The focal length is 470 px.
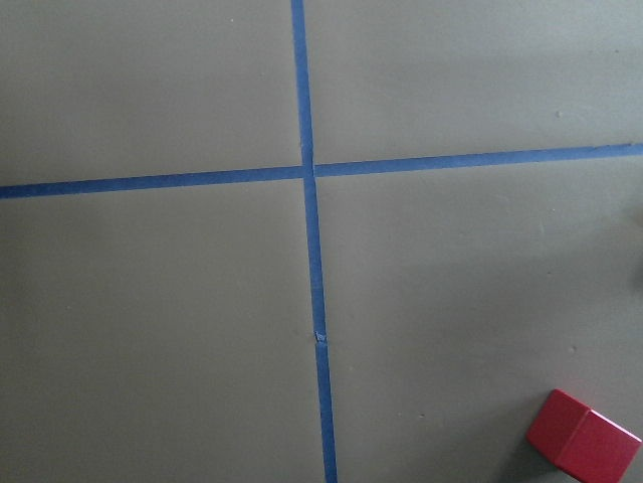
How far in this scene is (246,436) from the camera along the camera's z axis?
1.218ft

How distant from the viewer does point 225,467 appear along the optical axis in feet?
1.216

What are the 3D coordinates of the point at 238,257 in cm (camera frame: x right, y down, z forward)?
(-6.6, 1.0, 37.0)

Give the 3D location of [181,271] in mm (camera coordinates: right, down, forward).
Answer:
(-111, 21, 369)

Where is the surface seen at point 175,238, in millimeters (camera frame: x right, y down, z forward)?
(-115, -4, 368)

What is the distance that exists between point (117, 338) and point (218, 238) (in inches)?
4.38

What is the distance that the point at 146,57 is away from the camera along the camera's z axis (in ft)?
1.202

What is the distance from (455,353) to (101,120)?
13.23 inches

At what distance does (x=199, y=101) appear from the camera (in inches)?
14.49

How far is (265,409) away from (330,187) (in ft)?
0.601

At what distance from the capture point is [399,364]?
0.376m

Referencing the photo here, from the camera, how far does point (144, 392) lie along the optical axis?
36.8cm

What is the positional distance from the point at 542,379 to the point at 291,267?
22.3 centimetres

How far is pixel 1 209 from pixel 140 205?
10.7 centimetres

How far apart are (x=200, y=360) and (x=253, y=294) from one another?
0.067m

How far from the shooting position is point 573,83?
1.244 ft

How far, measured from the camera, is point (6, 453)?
364 millimetres

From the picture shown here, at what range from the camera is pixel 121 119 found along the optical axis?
36.6 centimetres
